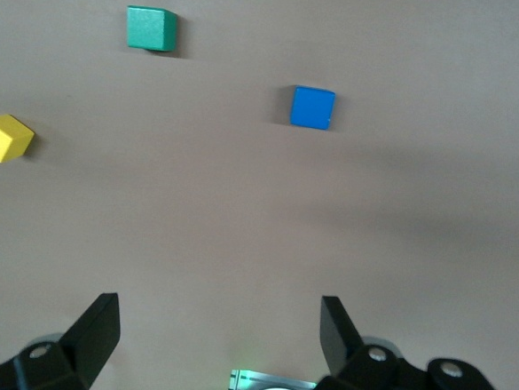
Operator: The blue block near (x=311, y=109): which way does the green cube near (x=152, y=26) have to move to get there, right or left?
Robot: Right
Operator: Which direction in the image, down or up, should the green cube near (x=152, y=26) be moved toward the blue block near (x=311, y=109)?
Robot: Down
